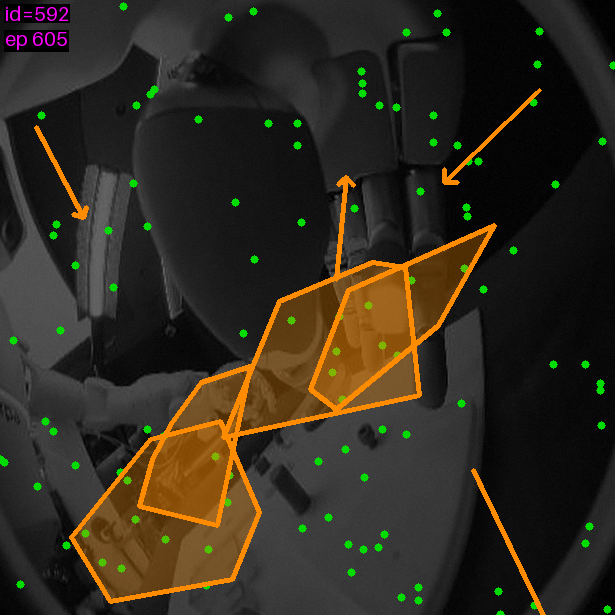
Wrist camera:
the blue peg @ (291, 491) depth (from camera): 13 cm.
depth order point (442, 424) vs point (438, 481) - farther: Point (442, 424).
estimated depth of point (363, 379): 29 cm.
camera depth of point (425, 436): 11 cm.
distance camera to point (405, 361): 23 cm.
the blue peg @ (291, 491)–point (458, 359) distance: 17 cm.
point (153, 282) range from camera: 199 cm.
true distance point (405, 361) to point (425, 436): 13 cm.
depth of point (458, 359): 14 cm.
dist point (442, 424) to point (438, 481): 4 cm.
